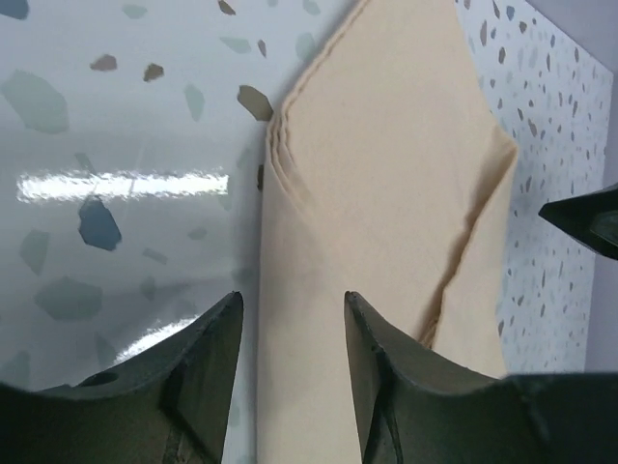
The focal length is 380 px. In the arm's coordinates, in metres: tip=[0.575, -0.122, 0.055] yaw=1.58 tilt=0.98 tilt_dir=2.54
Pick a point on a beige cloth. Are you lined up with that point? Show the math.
Beige cloth: pixel (389, 168)
Going straight down, the gripper lands at: (244, 281)
Gap right in the image ≈ 0.101 m
Gap up in the image ≈ 0.058 m
Image right, in the arm's axes = (cos(yaw), sin(yaw)) = (cos(1.58), sin(1.58)) = (-0.009, 1.000)
Image up, in the arm's axes = (-sin(yaw), cos(yaw)) = (-1.000, -0.009)
Move = gap right · image right + gap up · image up = 0.101 · (-0.009, 1.000) + 0.058 · (-1.000, -0.009) = (-0.059, 0.100) m
Target = tip + move = (0.575, -0.122) + (-0.059, 0.100) = (0.516, -0.022) m
Length of the move = √((-0.059)² + 0.100²) = 0.116 m
Lined up (within 0.02 m)? 0.116 ≥ 0.02, so no
